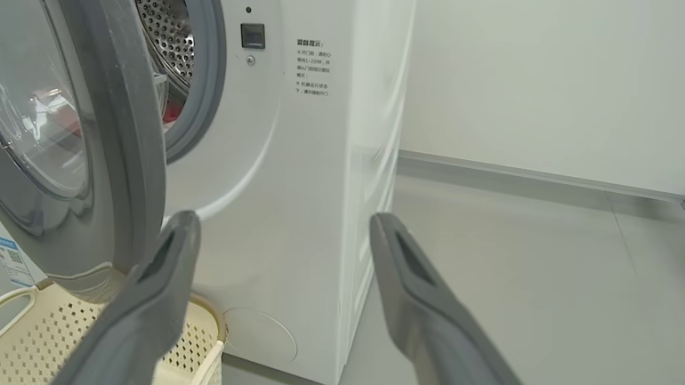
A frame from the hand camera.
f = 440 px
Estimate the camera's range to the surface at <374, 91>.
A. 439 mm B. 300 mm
A
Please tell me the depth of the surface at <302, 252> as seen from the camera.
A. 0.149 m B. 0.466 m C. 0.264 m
B
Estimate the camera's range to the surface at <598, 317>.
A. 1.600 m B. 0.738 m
B
